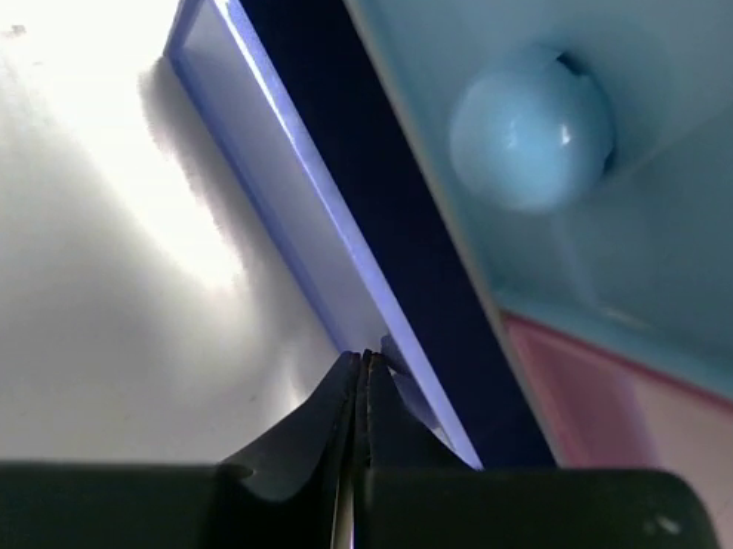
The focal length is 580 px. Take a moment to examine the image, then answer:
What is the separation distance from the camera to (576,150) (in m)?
0.065

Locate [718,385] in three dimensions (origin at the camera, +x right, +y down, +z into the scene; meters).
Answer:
(0.044, 0.014, 0.071)

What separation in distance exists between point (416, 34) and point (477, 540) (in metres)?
0.077

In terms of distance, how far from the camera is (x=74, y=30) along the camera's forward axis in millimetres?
150

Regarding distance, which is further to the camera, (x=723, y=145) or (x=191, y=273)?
(x=191, y=273)

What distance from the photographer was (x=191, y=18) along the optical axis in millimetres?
124

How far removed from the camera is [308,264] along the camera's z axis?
15.7 centimetres

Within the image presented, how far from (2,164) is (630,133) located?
148 mm

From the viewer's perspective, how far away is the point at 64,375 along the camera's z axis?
0.162 metres

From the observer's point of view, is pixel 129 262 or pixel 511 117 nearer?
pixel 511 117

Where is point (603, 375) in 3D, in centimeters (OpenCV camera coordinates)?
(3.8, 1.6, 9.2)

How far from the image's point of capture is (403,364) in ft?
0.420

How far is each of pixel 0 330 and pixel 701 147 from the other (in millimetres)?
164

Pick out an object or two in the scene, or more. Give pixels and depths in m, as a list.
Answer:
- pink drawer [681, 440]: 0.084 m
- light blue drawer [681, 70]: 0.055 m
- round knob [530, 125]: 0.065 m

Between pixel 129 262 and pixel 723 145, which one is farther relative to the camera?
pixel 129 262

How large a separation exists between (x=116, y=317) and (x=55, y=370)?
0.071ft

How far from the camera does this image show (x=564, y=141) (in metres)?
0.064

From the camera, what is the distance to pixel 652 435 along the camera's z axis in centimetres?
9.0
